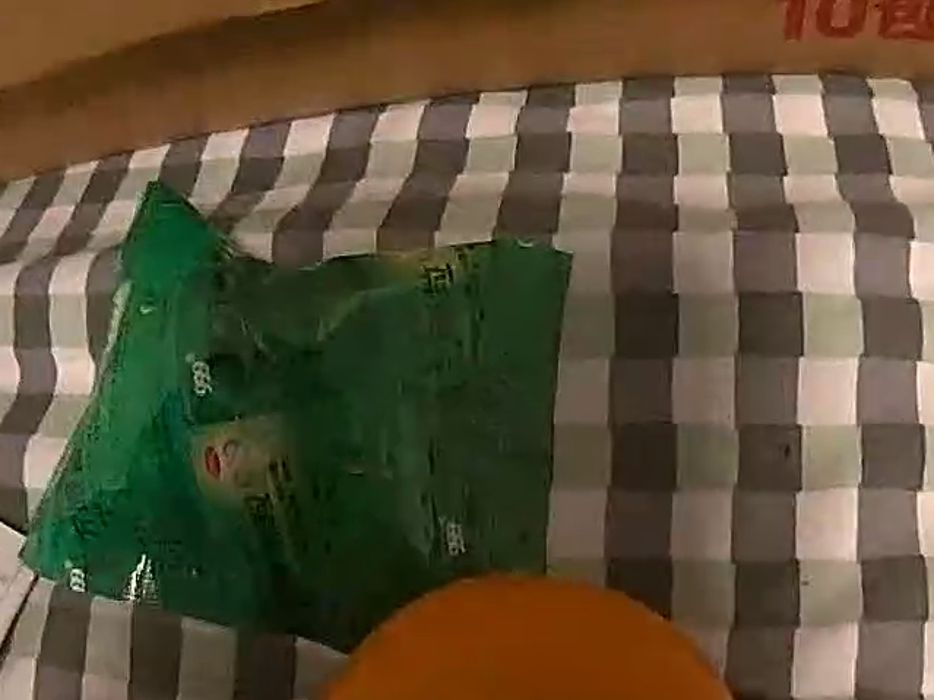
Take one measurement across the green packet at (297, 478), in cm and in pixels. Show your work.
Real size ≈ 5.6 cm
Edge pixels: (274, 629), (331, 261)
Size in the image = √((331 - 274)² + (629 - 261)²) = 372 px
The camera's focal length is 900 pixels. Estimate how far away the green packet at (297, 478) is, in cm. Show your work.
Distance = focal length × real size / size in the image = 900 × 5.6 / 372 = 13.5 cm
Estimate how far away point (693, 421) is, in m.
0.130
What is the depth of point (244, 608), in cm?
12.5
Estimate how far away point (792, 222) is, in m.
0.139
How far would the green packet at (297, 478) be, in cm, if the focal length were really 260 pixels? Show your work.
Distance = focal length × real size / size in the image = 260 × 5.6 / 372 = 3.9 cm
